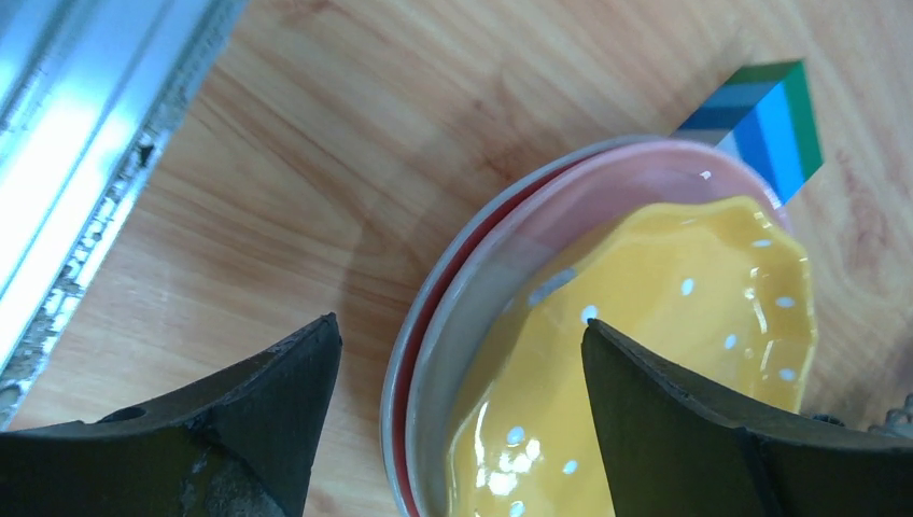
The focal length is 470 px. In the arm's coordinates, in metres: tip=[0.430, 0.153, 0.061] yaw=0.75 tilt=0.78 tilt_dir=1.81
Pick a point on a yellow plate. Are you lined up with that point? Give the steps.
Yellow plate: pixel (689, 275)
Where the gripper would land, going straight down: (451, 310)
Error right in the image ≈ 0.104 m
Error up in the image ≈ 0.004 m
Image right, in the arm's axes = (cos(yaw), sin(yaw)) = (cos(0.75), sin(0.75)) = (0.732, 0.682)
Image up, in the arm's axes = (-sin(yaw), cos(yaw)) = (-0.682, 0.732)
Move = error right × image right + error up × image up = 0.104 × (0.732, 0.682) + 0.004 × (-0.682, 0.732) = (0.073, 0.074) m
Target = tip + move = (0.430, 0.153) + (0.073, 0.074) = (0.503, 0.227) m
Length of the move = √(0.073² + 0.074²) = 0.104 m
Lined up (within 0.02 m)? 0.104 ≥ 0.02, so no
